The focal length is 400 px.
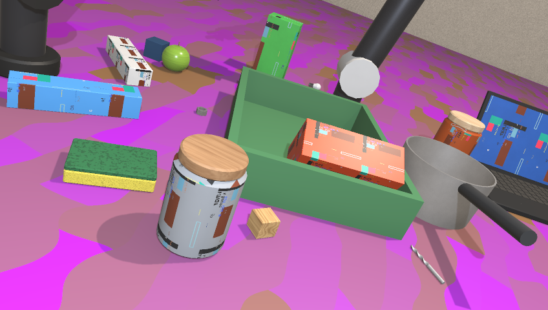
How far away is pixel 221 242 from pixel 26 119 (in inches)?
14.01

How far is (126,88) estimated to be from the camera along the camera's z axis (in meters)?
0.688

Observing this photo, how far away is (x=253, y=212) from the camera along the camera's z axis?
522 mm

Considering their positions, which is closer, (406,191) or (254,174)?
(254,174)

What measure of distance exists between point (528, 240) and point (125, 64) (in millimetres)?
742

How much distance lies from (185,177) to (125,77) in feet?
1.582

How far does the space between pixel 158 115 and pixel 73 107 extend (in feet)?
0.462

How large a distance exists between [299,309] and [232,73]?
29.70 inches

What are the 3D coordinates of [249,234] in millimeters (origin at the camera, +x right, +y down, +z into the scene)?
(-32, 103, 521)

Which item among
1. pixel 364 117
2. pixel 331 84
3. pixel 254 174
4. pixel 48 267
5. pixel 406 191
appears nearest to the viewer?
pixel 48 267

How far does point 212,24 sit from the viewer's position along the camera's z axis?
1506mm

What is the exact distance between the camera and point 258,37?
1577mm

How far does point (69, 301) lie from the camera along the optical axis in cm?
36.1

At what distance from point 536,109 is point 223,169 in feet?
3.123

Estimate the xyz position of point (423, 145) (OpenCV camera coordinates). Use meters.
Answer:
(0.300, -0.019, 0.813)

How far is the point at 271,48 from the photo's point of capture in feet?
3.549

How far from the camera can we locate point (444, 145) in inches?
31.93

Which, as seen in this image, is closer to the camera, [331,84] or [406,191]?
[406,191]

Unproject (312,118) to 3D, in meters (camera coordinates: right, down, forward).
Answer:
(0.090, -0.085, 0.948)

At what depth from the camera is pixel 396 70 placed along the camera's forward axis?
6.295ft

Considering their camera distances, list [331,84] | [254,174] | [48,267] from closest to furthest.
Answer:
[48,267] → [254,174] → [331,84]

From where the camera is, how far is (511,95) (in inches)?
97.02

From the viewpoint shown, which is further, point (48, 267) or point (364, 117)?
point (364, 117)
